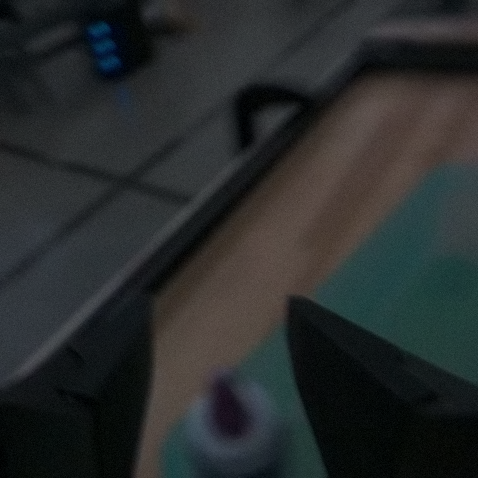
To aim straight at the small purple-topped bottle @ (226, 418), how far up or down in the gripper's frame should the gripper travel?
4.3 centimetres down

